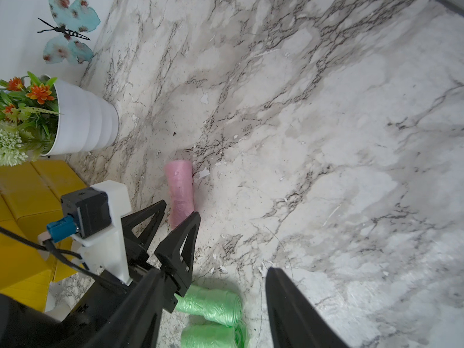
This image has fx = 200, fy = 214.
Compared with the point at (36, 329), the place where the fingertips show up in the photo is higher.
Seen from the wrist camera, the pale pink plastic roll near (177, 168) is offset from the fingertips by 5 cm left.
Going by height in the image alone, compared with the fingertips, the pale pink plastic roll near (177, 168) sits higher.
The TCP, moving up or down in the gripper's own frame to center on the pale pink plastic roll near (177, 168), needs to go 5 cm down.
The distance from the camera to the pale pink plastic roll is 30 cm.
